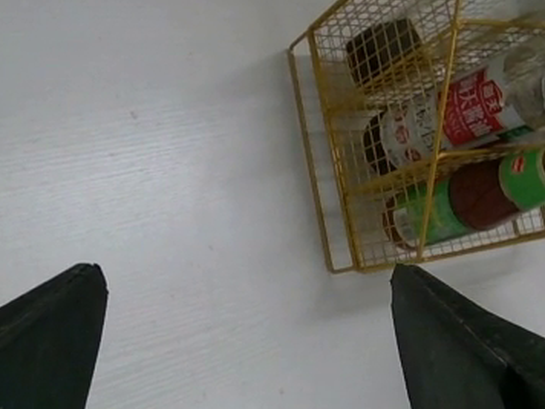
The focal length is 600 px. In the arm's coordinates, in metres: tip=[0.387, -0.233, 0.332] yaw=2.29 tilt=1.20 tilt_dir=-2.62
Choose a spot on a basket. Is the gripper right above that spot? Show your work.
Basket: pixel (407, 60)
Going straight down, the gripper lands at: (58, 339)
Offset right in the image ~ 0.205 m
Offset up in the image ~ 0.196 m
Image right, in the arm's axes = (cos(yaw), sin(yaw)) = (cos(2.29), sin(2.29)) = (-0.659, 0.752)
Image up, in the arm's axes = (-sin(yaw), cos(yaw)) = (-0.752, -0.659)
Move = offset right * image right + offset up * image up = 0.205 * (-0.659, 0.752) + 0.196 * (-0.752, -0.659) = (-0.282, 0.025) m
Target = tip + move = (0.387, -0.233) + (-0.282, 0.025) = (0.105, -0.208) m
Distance to move = sqrt((-0.282)**2 + 0.025**2) = 0.283 m
Lined up (within 0.02 m)? 0.283 >= 0.02, so no
